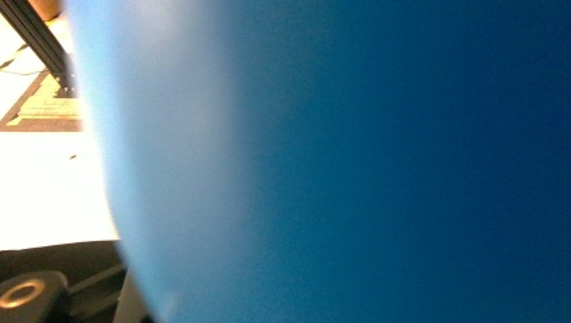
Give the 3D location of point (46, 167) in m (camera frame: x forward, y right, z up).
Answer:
(0.941, -0.772, -0.021)

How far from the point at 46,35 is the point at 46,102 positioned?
0.238 metres

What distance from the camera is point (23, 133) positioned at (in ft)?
3.369

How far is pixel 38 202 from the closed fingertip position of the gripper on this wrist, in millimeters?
1063

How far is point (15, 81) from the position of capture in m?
1.173

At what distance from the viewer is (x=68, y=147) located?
99.2cm

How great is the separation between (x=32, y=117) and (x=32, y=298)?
130.3 centimetres

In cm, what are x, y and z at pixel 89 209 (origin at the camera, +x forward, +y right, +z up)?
(85.1, -57.2, -14.1)

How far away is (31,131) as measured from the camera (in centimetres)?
101.6

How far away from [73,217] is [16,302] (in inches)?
37.72

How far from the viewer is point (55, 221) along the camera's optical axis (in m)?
0.826

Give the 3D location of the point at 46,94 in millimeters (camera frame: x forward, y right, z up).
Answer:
(1106, -908, 253)

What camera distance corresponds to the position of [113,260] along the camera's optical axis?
0.404 metres

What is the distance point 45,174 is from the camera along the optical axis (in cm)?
92.4

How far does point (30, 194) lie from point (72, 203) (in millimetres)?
146

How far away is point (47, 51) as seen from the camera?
3.373 ft

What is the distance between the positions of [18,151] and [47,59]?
340mm

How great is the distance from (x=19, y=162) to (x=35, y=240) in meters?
0.327

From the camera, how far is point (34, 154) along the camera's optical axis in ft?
3.194

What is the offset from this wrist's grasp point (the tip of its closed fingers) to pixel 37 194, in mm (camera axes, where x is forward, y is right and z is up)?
(769, -761, -95)
